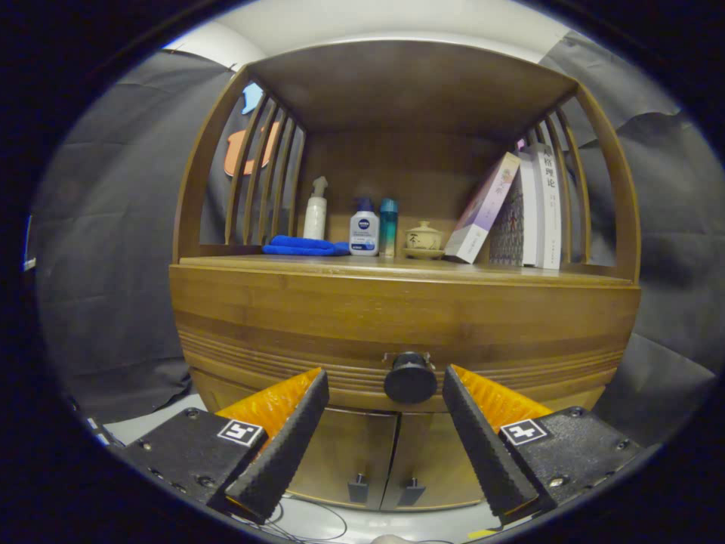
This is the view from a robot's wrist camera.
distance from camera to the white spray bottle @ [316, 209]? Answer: 51.0 centimeters
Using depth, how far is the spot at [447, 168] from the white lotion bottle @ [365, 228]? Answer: 25.6 centimeters
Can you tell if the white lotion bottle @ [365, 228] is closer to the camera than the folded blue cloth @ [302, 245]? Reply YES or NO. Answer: NO
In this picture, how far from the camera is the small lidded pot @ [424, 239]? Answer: 43.9 centimeters
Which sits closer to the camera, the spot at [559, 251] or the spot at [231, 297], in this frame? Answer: the spot at [231, 297]
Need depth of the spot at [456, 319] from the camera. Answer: 17.6 centimeters
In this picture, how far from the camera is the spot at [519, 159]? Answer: 31.1 centimeters
